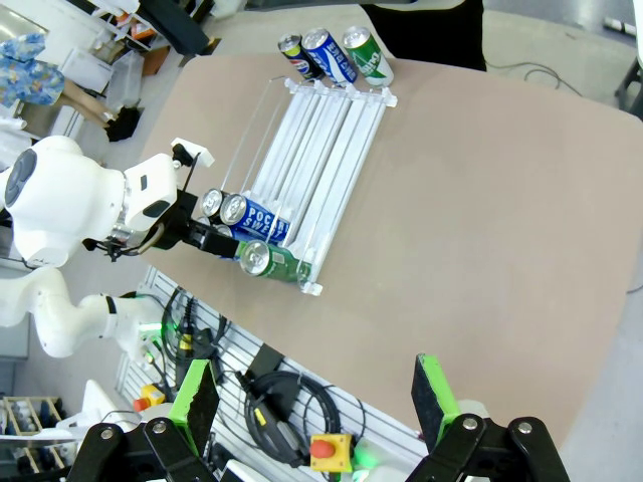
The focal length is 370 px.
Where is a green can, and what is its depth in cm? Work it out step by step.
Location: (264, 260)
Edges: (271, 277), (280, 247)
Apparent size = √((280 - 271)² + (277 - 247)²) = 31 px
Actual size ≈ 4.6 cm
Depth = focal length · actual size / apparent size = 370 · 4.6 / 31 = 54.9 cm
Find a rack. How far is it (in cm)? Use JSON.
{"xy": [302, 175], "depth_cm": 67.4}
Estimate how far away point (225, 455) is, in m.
0.807
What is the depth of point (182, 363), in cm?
89.7
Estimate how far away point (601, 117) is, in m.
0.442
